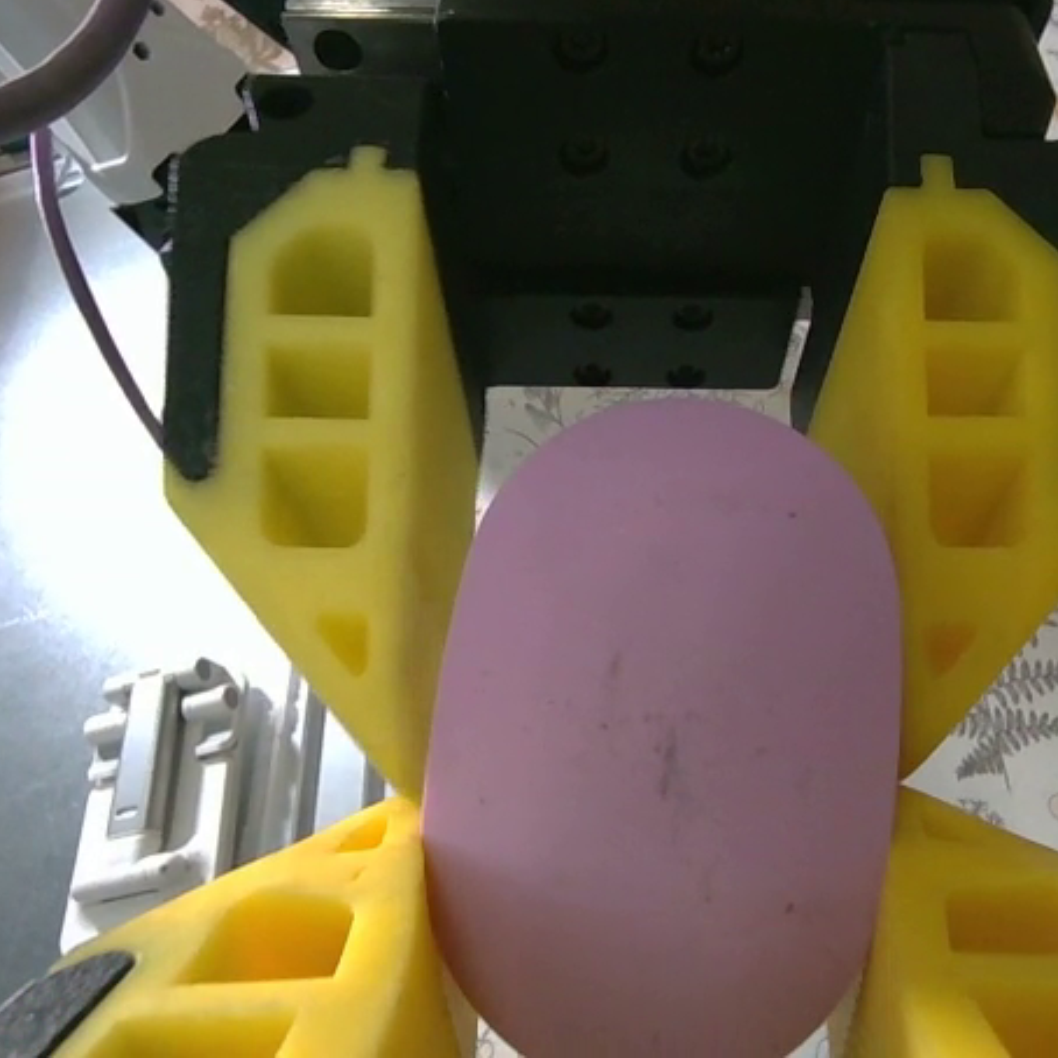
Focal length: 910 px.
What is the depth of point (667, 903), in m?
0.07
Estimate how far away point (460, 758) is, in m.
0.08
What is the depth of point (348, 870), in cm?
7.3
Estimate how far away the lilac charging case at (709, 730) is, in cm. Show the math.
Physical span: about 3.9 cm
Endpoints: (435, 723), (898, 735)
Apparent span = sqrt((898 - 435)^2 + (735 - 723)^2) = 463 px
Distance from the camera = focal length * physical span / apparent span = 910 * 3.9 / 463 = 7.7 cm
